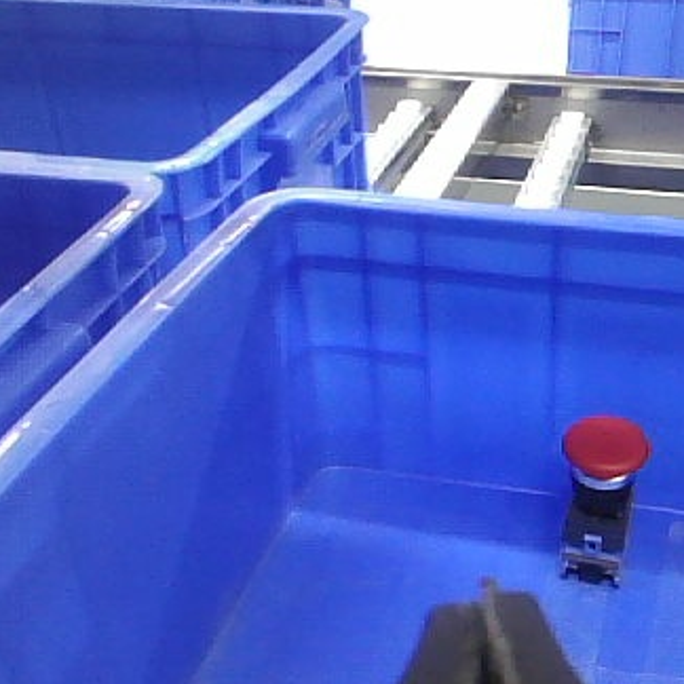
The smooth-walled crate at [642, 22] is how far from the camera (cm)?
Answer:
116.2 cm.
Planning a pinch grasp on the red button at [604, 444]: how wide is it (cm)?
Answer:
3.7 cm.
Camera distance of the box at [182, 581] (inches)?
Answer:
16.4 in.
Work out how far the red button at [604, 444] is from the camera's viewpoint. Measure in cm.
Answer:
44.8 cm.
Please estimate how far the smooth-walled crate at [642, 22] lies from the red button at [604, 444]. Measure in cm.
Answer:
84.8 cm.
